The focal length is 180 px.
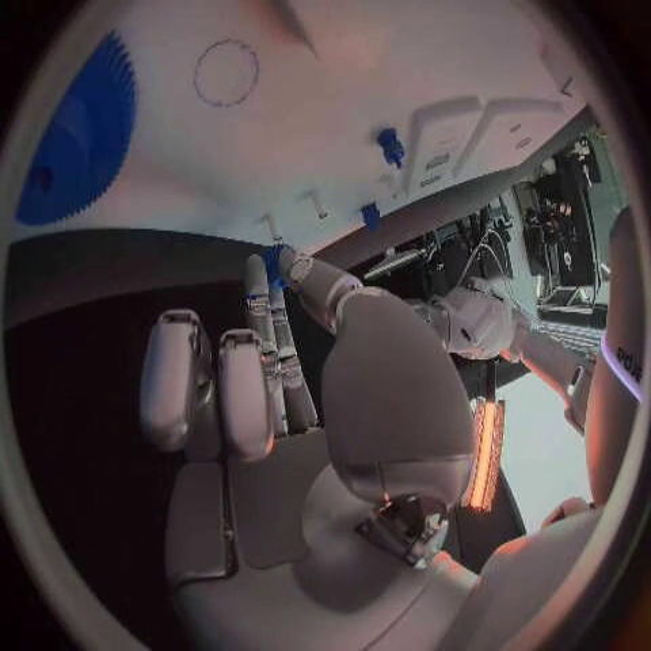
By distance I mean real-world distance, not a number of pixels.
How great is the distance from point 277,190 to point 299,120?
0.168ft

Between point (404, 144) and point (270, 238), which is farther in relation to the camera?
point (270, 238)

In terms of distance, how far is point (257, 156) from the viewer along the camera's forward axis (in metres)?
0.08

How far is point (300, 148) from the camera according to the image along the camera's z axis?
0.09 m

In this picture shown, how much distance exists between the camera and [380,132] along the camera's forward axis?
89mm

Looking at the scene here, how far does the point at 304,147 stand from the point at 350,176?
0.192 feet

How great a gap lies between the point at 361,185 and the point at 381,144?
0.05 meters

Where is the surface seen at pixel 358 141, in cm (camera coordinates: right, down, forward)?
(2.5, -9.5, 9.4)

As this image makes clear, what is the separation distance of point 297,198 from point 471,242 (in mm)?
765

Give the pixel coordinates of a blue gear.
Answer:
(75,129)

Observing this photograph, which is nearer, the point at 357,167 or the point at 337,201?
the point at 357,167

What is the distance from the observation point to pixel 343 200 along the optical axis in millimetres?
164

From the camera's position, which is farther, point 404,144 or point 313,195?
point 313,195

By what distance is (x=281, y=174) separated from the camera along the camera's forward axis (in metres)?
0.10

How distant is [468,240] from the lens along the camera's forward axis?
55.8 centimetres

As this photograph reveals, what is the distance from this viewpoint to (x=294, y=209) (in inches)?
5.89

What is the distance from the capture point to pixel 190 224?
100 mm

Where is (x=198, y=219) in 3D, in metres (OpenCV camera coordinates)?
(-0.083, -0.058, 0.100)
